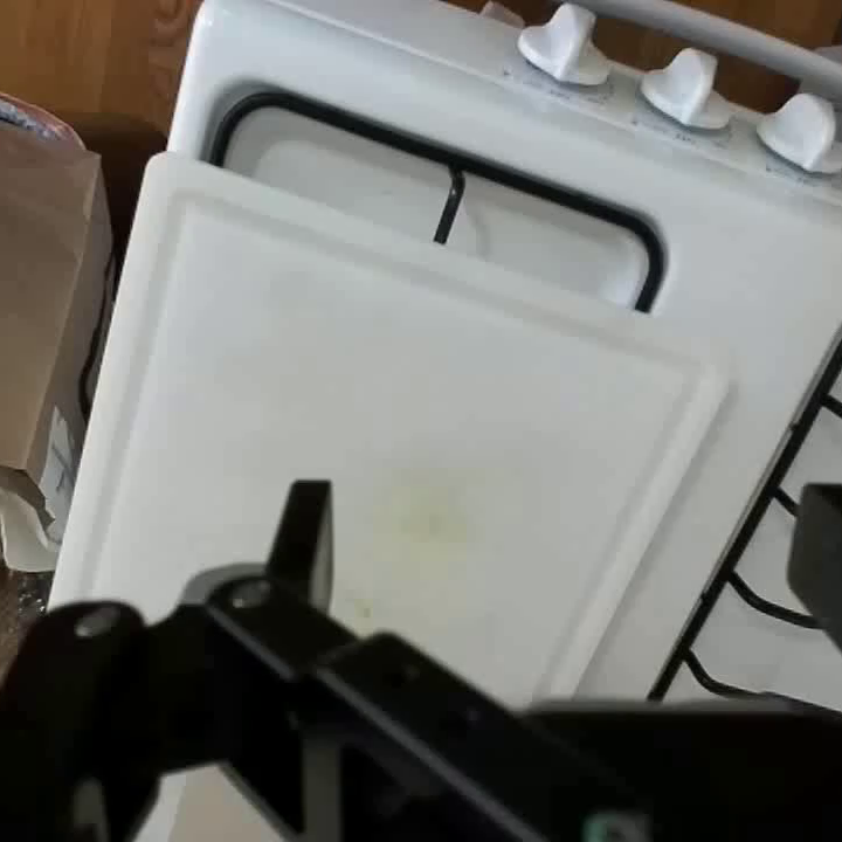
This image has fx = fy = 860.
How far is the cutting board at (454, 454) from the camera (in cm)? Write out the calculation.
Actual span ≈ 28.6 cm
Opposite edges: (102, 375), (667, 502)
Apparent span = √((667 − 102)² + (502 − 375)²) = 579 px
Depth = focal length × actual span ÷ apparent span = 860 × 28.6 ÷ 579 = 42.5 cm
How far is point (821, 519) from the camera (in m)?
0.149
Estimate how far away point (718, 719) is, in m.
0.094
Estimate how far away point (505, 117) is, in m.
0.384
